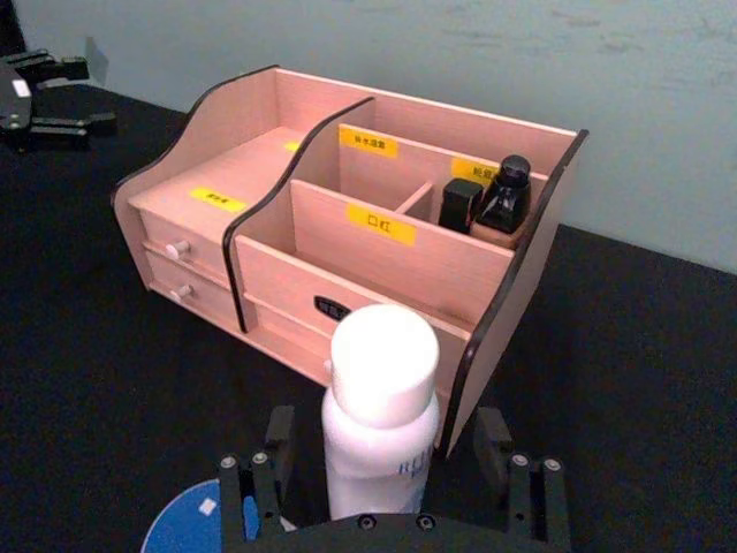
**Is it the case that pixel 456,254 is closer to the camera than the bottle at 379,427? Return a boolean.**
False

**Tell which is farther away: pixel 599,289 or the pinkish box at 266,300.**
Pixel 599,289.

**Farther one, pixel 484,73 or pixel 197,340?**
Pixel 484,73.

**What's the camera depth reading for pixel 258,425?**
~282 mm.

